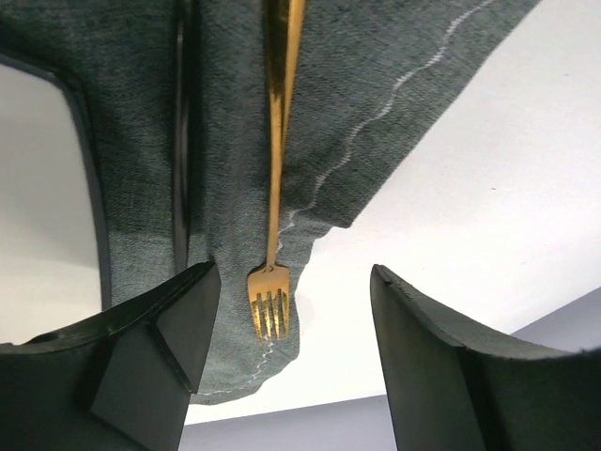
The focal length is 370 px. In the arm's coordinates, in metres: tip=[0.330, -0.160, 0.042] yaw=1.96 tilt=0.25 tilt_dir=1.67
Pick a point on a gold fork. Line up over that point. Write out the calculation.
Gold fork: at (268, 281)
Spot straight below the gripper: (282, 223)
Error right in the image ≈ -0.010 m
Error up in the image ≈ -0.047 m
Image right, in the arm's axes = (cos(yaw), sin(yaw)) = (cos(1.96), sin(1.96)) = (-0.379, 0.925)
Image up, in the arm's axes = (-sin(yaw), cos(yaw)) = (-0.925, -0.379)
Move = error right × image right + error up × image up = -0.010 × (-0.379, 0.925) + (-0.047) × (-0.925, -0.379) = (0.047, 0.009) m
Target = tip + move = (0.330, -0.160) + (0.047, 0.009) = (0.377, -0.151) m
Length of the move = √(0.047² + 0.009²) = 0.048 m
Already lined up (within 0.02 m)? 0.048 ≥ 0.02, so no
